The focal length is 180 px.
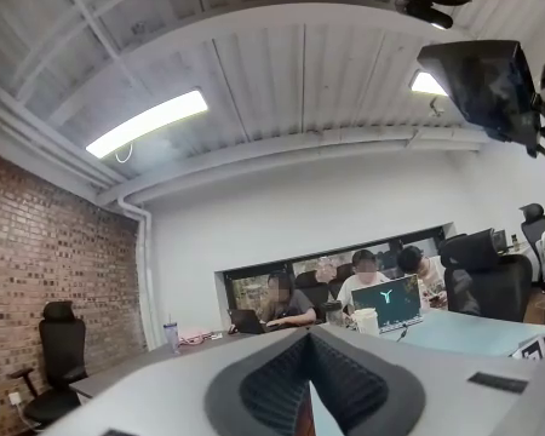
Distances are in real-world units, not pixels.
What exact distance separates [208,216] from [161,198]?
876 millimetres

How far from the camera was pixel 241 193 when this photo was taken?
2482 mm

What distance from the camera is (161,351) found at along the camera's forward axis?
96.6cm

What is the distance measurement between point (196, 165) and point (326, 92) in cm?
164.9

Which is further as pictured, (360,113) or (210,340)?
(360,113)

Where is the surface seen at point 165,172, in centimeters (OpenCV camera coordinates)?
(-133.1, -57.9, 214.1)

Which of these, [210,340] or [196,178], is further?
[196,178]

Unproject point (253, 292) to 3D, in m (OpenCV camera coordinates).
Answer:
(-0.262, 0.975, 2.289)

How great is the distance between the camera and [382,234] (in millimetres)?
2089

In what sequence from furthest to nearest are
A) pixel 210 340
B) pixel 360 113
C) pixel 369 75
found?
1. pixel 360 113
2. pixel 369 75
3. pixel 210 340

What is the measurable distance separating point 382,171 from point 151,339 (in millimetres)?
3957

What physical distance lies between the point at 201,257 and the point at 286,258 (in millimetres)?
1108

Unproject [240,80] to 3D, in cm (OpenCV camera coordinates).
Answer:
(-31.0, -123.4, 146.7)

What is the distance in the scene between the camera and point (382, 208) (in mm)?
2163

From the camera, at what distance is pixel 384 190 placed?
7.261ft

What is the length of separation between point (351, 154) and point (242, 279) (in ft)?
7.090

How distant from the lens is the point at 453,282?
0.612 metres

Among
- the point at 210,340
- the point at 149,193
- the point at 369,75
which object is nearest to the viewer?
the point at 210,340

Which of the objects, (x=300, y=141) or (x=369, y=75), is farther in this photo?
(x=300, y=141)

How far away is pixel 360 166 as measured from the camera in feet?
7.710

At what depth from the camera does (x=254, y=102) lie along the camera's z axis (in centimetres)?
171.5

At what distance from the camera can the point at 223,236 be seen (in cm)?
236.0

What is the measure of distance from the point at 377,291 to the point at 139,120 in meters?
1.861
